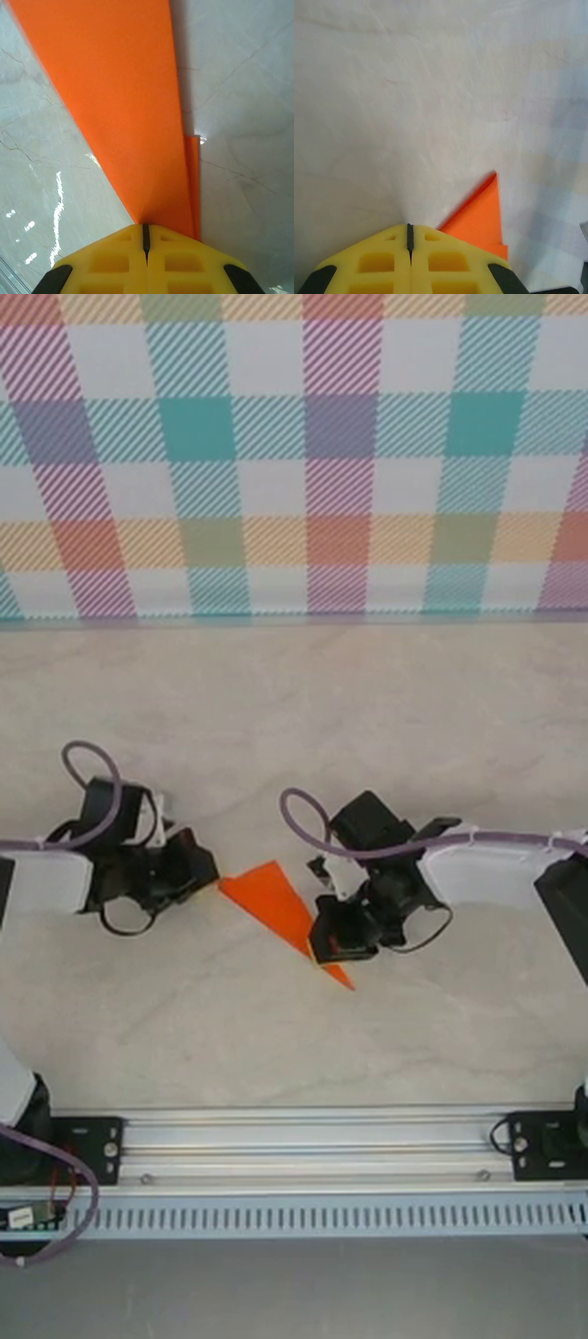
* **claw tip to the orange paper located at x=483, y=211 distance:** 2.3 inches.
